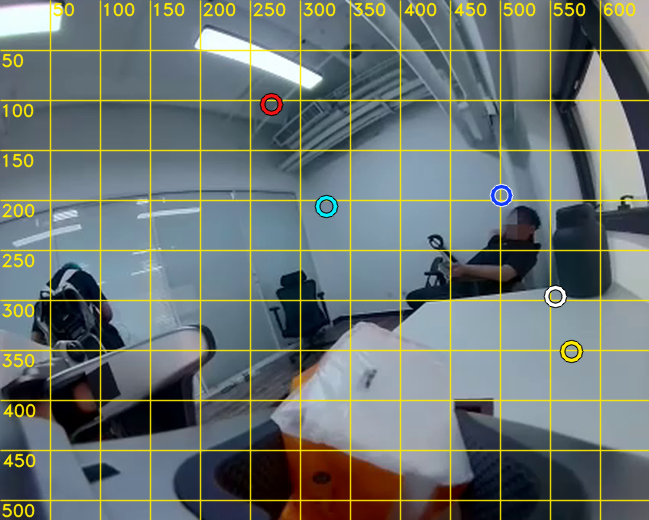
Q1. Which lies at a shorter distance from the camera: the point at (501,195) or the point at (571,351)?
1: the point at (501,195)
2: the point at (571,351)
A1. 2: the point at (571,351)

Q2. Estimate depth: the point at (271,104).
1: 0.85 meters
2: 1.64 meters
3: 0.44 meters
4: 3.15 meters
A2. 4: 3.15 meters

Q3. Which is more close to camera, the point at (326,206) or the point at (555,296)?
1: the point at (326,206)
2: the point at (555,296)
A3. 2: the point at (555,296)

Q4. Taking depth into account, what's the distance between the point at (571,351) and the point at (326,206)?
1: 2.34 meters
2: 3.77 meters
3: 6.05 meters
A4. 2: 3.77 meters

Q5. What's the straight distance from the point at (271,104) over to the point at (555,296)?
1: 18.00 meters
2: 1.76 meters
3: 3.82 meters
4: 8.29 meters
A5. 3: 3.82 meters

